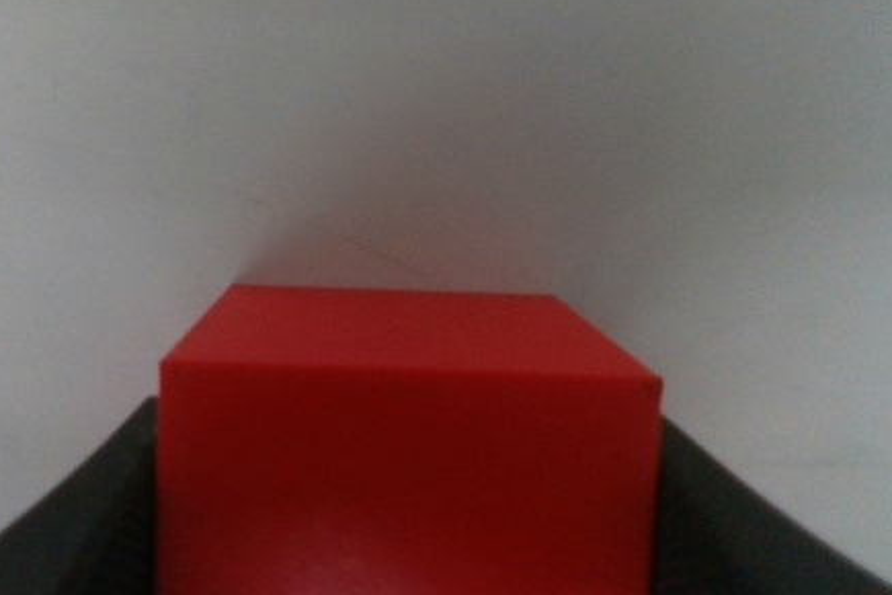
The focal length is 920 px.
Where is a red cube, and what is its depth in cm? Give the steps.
Position in the image: (409, 431)
Edges: (158, 439), (656, 448)
Span in the image = sqrt((656 - 158)**2 + (448 - 439)**2) = 498 px
Physical span ~ 5.1 cm
Distance from the camera = focal length * physical span / span in the image = 920 * 5.1 / 498 = 9.4 cm
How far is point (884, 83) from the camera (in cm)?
13.5
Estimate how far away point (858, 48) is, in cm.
13.4
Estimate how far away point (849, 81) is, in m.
0.135
